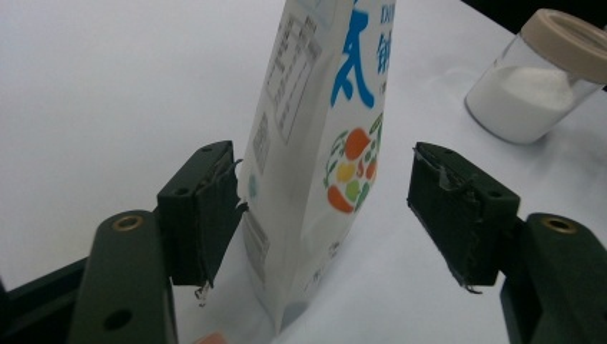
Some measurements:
> Work out how far the bag located at [322, 108] is from the camera's viewpoint. Answer in a sentence.
It's roughly 8.1 centimeters from the lens.
> Is the camera more than 20 centimeters away from the point at [318, 177]?
no
> Quick sanity check: the jar located at [533, 86] more than 57 centimeters out from the camera?
no
